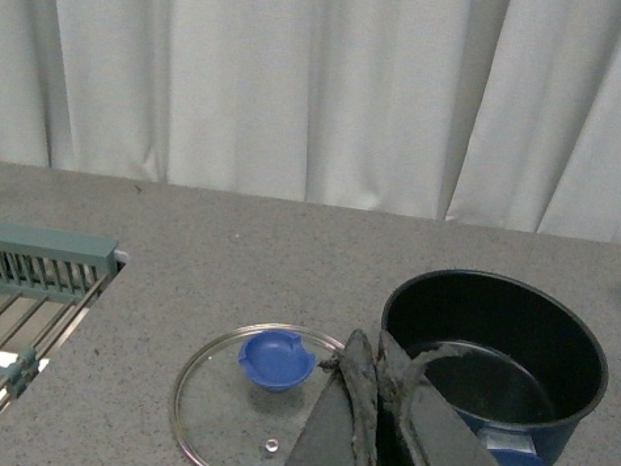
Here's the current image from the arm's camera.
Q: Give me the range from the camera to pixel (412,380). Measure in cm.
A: 8.2 centimeters
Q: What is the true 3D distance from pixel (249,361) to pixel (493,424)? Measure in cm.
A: 18.3 centimeters
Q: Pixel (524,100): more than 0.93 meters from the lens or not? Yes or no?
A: no
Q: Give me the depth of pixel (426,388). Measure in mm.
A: 81 millimeters
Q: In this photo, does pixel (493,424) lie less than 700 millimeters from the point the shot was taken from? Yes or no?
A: yes
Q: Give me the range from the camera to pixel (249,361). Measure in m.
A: 0.405 meters
